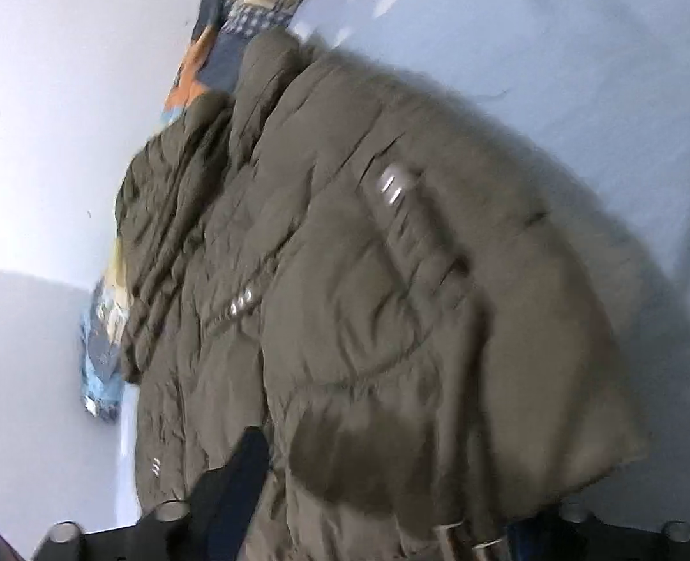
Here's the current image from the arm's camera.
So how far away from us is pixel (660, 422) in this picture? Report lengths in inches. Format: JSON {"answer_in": 2.8}
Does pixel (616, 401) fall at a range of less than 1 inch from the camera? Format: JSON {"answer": false}
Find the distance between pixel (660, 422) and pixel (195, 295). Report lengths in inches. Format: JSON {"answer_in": 12.9}
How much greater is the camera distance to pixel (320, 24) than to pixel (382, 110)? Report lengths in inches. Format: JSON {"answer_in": 10.3}
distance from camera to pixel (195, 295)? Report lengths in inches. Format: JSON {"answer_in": 12.7}
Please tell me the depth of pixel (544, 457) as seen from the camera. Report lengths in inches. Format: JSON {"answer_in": 2.6}
